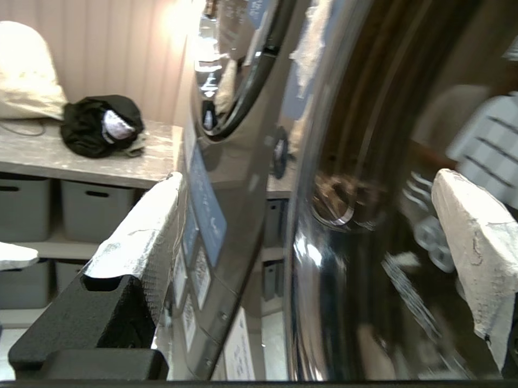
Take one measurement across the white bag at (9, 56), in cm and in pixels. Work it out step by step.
Real span ≈ 31.6 cm
Edges: (2, 21), (23, 118)
Span in pixels = √((23 − 2)² + (118 − 21)²) = 99 px
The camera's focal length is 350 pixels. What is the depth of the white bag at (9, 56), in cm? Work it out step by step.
Depth = focal length × real span ÷ span in pixels = 350 × 31.6 ÷ 99 = 111.7 cm
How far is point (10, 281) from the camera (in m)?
1.364
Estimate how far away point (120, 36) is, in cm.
135.4
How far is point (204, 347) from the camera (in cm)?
65.3
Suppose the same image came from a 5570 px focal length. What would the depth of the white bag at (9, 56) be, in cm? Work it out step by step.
Depth = focal length × real span ÷ span in pixels = 5570 × 31.6 ÷ 99 = 1777.9 cm
